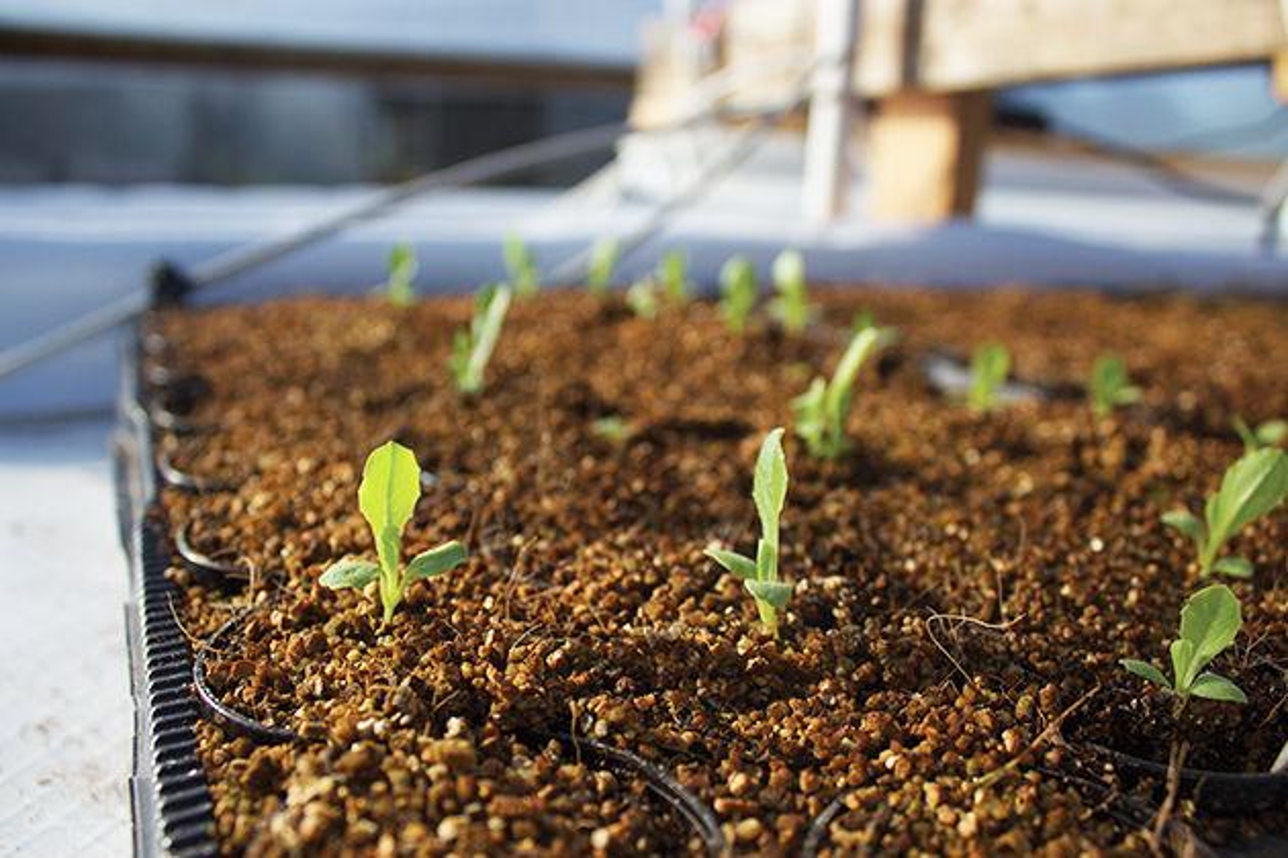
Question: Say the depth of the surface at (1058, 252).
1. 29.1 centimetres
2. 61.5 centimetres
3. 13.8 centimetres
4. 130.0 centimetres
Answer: 4.

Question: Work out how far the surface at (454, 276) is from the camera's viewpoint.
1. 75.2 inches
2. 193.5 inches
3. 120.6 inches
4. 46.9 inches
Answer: 4.

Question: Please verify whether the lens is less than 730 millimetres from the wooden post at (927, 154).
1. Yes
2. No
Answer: 2.

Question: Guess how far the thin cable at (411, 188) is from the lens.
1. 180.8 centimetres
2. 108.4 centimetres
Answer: 2.

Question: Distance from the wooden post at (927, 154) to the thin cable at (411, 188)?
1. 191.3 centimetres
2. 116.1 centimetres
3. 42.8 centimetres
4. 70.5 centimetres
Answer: 3.

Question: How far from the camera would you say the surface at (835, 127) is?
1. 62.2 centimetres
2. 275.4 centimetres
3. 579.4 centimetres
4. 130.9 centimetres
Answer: 4.

